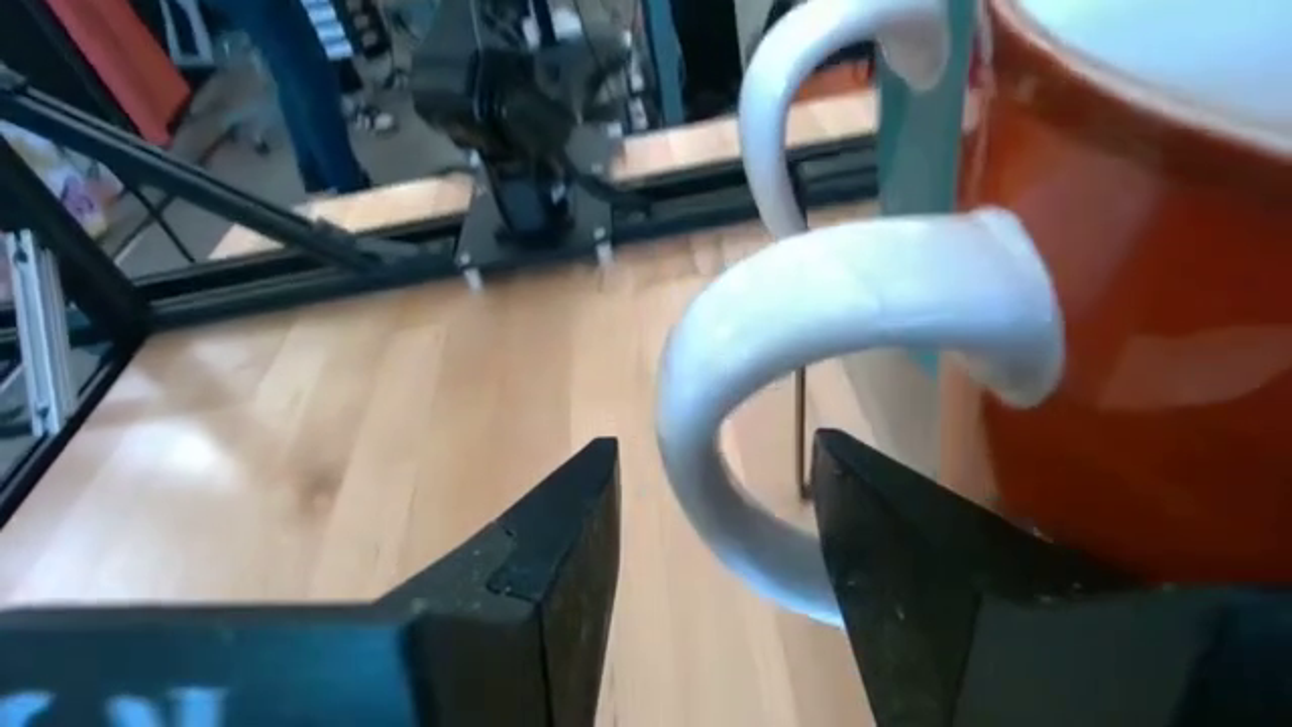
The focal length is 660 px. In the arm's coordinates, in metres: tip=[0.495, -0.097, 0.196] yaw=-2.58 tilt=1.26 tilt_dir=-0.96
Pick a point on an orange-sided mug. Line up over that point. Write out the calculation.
Orange-sided mug: pixel (1151, 303)
Spot straight below the gripper: below the picture
Offset right in the picture ≈ 0.039 m
Offset up in the picture ≈ -0.030 m (as if seen from straight overhead; perspective puts the point's pixel above the landing spot)
Picture right, in the arm's axes = (cos(yaw), sin(yaw)) = (cos(-2.58), sin(-2.58)) = (-0.846, -0.533)
Picture up, in the arm's axes = (-sin(yaw), cos(yaw)) = (0.533, -0.846)
Move = offset right · picture right + offset up · picture up = 0.039 · (-0.846, -0.533) + (-0.030) · (0.533, -0.846) = (-0.049, 0.005) m
New position = tip + move = (0.495, -0.097) + (-0.049, 0.005) = (0.446, -0.092) m
Length of the move = √((-0.049)² + 0.005²) = 0.049 m
Already lined up (within 0.02 m)? 0.049 ≥ 0.02, so no
